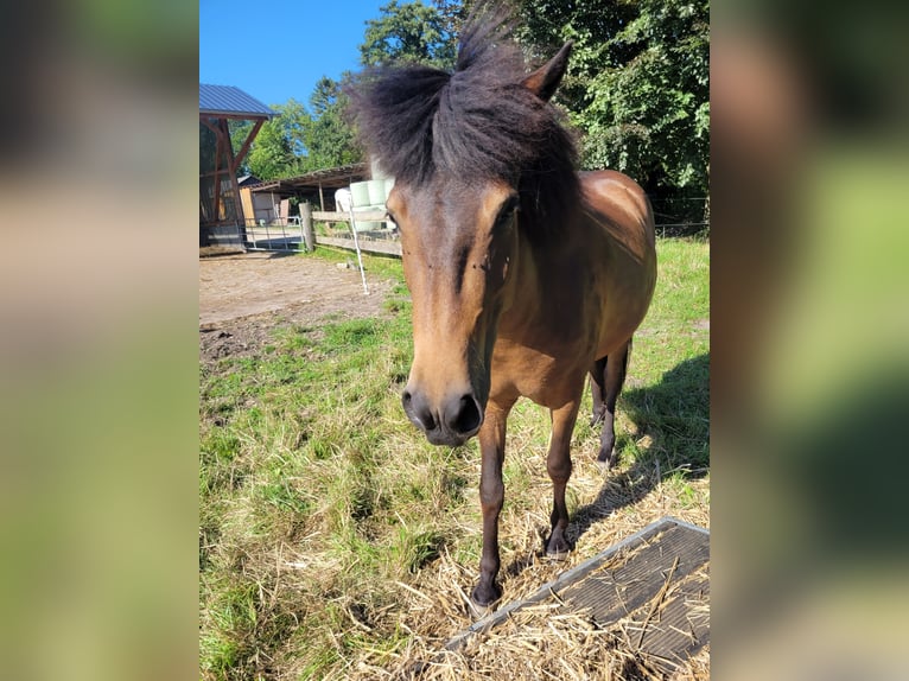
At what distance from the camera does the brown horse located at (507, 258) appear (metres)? 1.56 meters.
